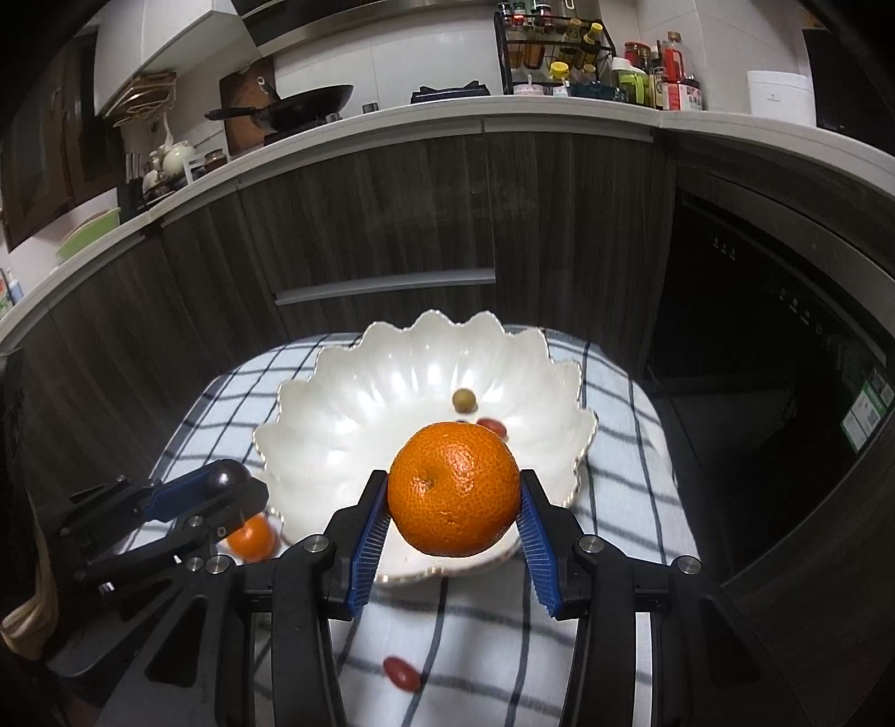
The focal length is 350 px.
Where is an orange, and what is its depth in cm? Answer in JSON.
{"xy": [453, 490], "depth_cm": 9.6}
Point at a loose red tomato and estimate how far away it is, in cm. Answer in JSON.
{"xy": [401, 673], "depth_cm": 16.0}
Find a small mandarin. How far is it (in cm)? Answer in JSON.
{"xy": [252, 537], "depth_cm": 22.9}
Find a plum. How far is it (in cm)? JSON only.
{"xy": [227, 476], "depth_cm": 14.2}
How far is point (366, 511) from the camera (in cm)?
9.3
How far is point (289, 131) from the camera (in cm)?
69.6
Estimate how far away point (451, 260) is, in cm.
73.4
